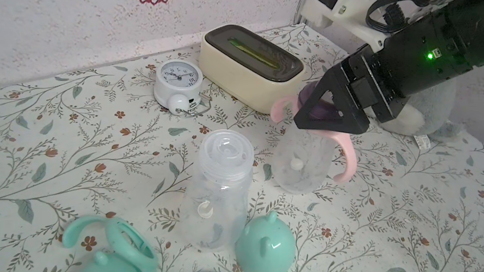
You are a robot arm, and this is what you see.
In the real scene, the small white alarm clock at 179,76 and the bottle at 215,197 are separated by 27.3 cm, point to point.
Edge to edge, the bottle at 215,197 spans 6.2 cm.
